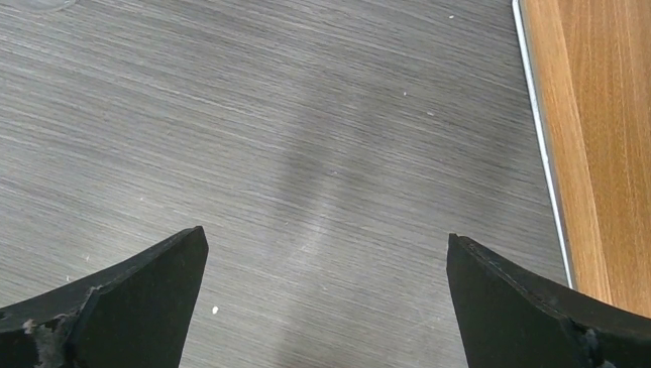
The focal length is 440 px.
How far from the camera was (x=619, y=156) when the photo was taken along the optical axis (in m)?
0.27

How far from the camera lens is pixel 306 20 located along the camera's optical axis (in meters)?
0.30

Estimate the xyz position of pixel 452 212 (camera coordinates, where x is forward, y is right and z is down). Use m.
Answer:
(0.297, 0.087, 0.020)

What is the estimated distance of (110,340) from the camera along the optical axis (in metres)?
0.09

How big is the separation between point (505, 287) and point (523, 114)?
0.725 ft

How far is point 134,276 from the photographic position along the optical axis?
0.328 ft

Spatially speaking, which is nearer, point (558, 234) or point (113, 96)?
point (558, 234)

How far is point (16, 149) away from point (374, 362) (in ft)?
1.00

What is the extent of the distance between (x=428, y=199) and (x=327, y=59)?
11.7 cm

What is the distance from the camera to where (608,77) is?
0.27 metres

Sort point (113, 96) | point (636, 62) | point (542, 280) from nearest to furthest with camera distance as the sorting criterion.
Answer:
point (542, 280)
point (636, 62)
point (113, 96)

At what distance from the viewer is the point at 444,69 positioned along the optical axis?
0.29 m

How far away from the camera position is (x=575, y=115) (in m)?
0.27

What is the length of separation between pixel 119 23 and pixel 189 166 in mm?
111

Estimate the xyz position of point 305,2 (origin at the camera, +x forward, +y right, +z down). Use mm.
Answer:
(295, -13, -122)

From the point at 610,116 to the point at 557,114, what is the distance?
0.106 ft

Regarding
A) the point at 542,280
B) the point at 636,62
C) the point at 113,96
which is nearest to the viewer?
the point at 542,280

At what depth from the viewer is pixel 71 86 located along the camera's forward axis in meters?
0.31

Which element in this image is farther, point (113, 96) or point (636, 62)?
point (113, 96)

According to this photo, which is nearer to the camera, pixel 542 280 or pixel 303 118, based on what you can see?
pixel 542 280

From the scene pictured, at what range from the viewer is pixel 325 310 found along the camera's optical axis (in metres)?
0.31

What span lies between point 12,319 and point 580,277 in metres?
0.31

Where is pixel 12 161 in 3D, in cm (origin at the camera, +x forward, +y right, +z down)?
(32.3, -23.1, -1.6)
